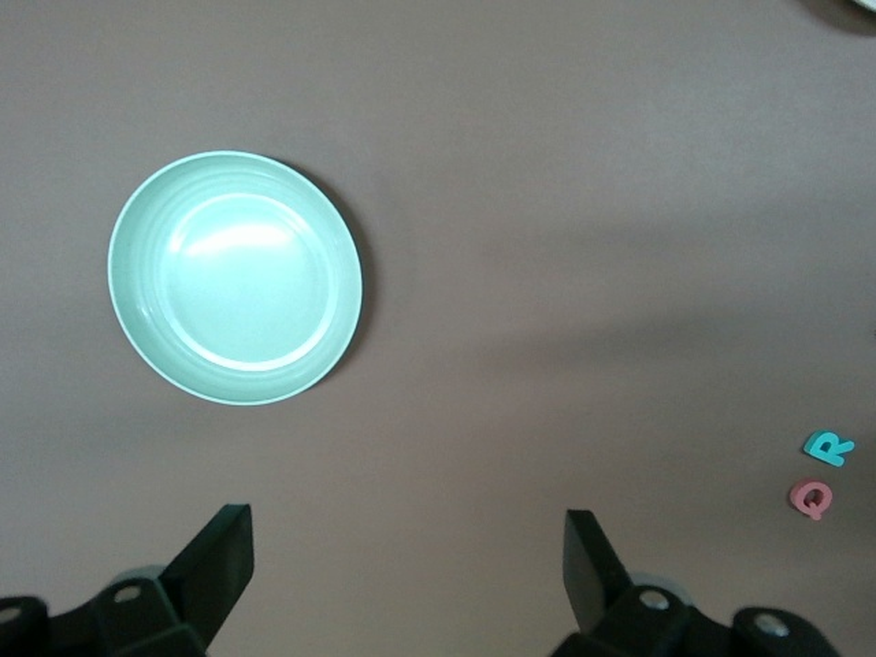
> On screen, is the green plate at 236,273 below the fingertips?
No.
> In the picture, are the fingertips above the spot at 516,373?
No.
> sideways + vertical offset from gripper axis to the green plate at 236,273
The in-plane displacement from the gripper axis to the green plate at 236,273 amounts to 15.9 centimeters to the left and 8.8 centimeters up.
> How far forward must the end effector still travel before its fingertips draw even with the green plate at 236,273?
27.8 centimeters more.
